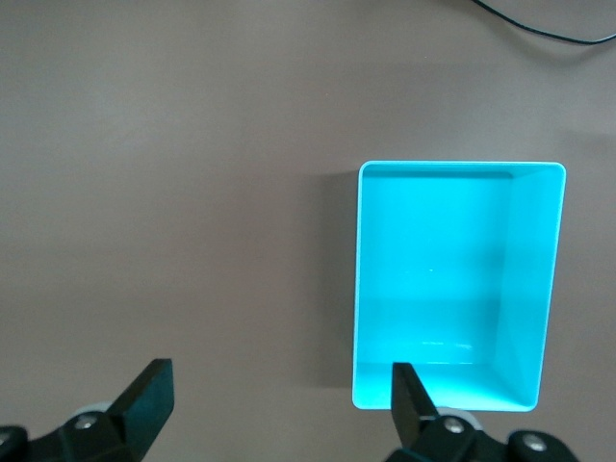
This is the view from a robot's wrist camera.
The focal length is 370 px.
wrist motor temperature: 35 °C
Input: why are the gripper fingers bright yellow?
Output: They aren't, they're black.
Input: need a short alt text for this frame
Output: An empty bright blue rectangular container on a plain grey-brown surface, with two black gripper fingers at the bottom edge.
Input: please estimate depth for the bin at 524,288
In mm, please.
Output: 515 mm
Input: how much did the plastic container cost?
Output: I can't tell its price from the photo.
Input: How much extra distance from the camera does the point at 78,202 have compared with the point at 400,366? In mm, please.
Output: 410 mm
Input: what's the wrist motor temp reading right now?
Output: The wrist motor temperature reads 35 °C.
